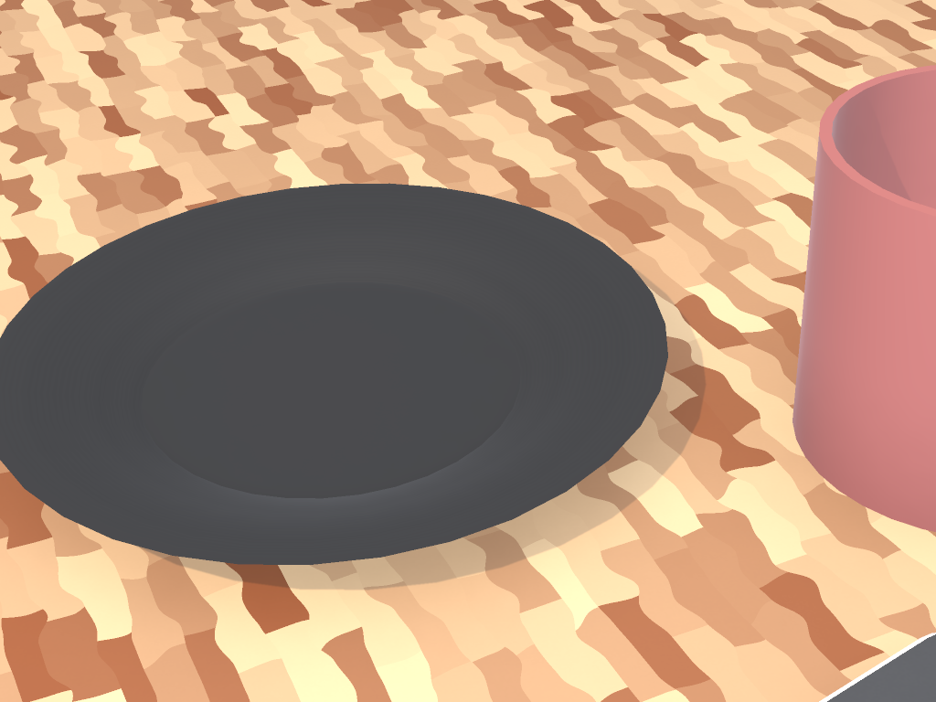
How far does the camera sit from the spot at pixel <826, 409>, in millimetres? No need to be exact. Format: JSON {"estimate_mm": 392}
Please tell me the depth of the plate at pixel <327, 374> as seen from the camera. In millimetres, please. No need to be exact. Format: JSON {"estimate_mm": 443}
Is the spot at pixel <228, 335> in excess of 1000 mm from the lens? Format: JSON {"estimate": false}
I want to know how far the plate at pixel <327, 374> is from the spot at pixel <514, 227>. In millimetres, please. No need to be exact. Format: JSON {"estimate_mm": 83}
